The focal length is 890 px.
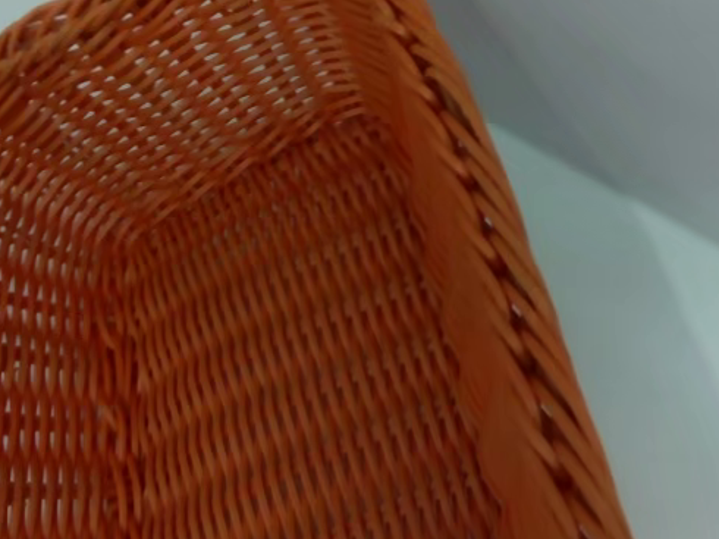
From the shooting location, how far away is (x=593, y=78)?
1.000ft

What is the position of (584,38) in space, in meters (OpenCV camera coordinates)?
(0.074, -0.076, 0.289)

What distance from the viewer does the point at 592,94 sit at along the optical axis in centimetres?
31.4

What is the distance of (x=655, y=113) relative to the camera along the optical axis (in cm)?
29.7

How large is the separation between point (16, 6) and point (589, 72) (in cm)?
34.9

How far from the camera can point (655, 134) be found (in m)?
0.31

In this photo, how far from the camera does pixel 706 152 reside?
293 mm

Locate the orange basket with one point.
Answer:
[263,329]

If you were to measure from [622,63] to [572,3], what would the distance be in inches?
1.03

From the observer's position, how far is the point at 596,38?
0.935ft

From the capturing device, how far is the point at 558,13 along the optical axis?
0.944ft

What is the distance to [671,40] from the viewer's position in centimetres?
25.9

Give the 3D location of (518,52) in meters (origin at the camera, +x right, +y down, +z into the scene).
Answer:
(0.059, -0.080, 0.325)
